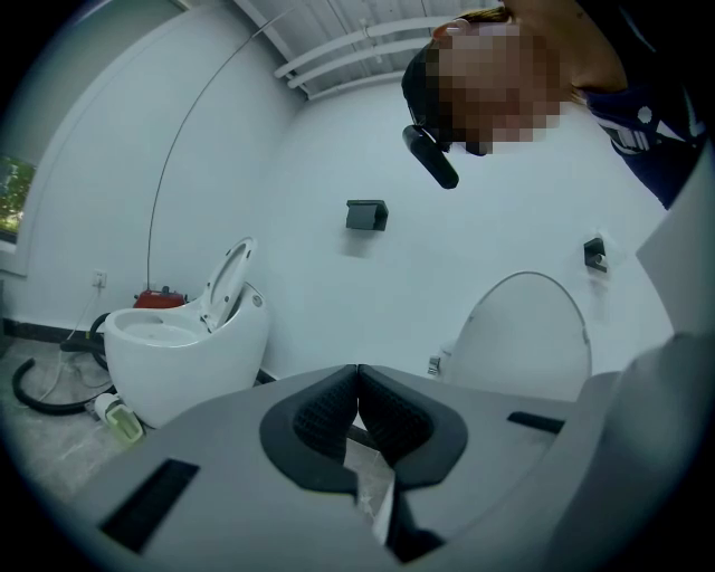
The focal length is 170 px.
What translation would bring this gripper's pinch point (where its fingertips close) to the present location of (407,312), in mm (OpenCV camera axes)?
(216, 79, 605)

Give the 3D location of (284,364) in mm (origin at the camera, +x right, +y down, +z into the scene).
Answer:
(-435, 503, 919)

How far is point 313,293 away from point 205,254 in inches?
39.14

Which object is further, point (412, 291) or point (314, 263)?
point (314, 263)

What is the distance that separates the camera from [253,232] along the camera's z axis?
4.134 feet

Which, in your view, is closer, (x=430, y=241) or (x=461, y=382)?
(x=461, y=382)

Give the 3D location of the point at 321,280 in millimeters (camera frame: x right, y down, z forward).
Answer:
(-191, -6, 910)

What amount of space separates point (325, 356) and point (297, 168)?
1.416 metres

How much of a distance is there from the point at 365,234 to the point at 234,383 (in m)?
0.926

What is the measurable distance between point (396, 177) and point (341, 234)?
1.475 ft

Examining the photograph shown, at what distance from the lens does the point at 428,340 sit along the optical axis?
0.662 meters

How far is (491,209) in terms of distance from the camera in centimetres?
63.3

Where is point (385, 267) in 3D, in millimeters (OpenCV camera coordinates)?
(140, -69, 784)

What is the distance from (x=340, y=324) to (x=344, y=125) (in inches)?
60.59

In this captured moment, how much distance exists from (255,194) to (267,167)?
1.111ft

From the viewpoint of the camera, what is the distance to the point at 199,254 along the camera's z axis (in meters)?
1.011

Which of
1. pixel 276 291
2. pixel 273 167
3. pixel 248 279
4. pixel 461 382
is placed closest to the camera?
pixel 461 382

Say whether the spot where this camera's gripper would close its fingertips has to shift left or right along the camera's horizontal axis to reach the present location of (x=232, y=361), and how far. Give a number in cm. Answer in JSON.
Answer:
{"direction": "left", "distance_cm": 48.9}

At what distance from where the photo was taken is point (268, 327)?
2.432 feet

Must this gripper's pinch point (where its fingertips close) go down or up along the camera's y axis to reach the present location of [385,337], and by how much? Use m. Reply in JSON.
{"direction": "down", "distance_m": 0.198}

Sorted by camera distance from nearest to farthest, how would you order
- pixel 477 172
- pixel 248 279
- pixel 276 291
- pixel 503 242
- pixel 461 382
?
pixel 461 382 < pixel 503 242 < pixel 477 172 < pixel 276 291 < pixel 248 279

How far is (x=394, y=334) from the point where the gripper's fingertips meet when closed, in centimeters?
65.5

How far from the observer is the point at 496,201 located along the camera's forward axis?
625 millimetres

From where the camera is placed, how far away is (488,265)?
611 millimetres

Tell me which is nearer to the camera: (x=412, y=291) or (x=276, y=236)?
(x=412, y=291)

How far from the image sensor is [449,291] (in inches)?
26.06

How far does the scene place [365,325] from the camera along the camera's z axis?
2.541 feet
